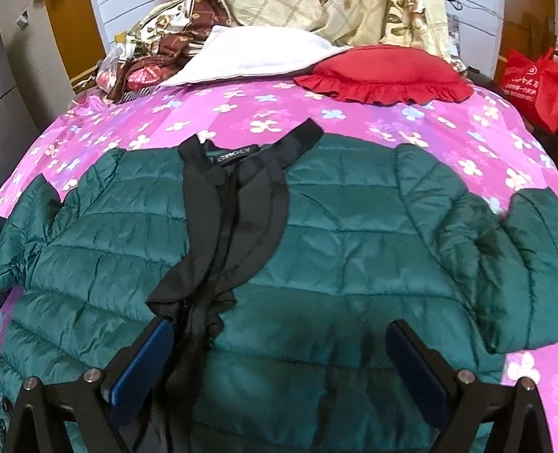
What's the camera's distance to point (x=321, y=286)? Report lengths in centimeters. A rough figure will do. 16 centimeters
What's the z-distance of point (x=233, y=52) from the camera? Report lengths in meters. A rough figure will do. 0.51 meters
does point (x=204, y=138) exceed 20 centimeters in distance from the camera Yes
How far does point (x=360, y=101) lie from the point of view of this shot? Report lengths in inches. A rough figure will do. 16 inches
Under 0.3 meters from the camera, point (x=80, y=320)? Yes
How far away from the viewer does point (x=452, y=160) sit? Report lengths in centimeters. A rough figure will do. 29 centimeters
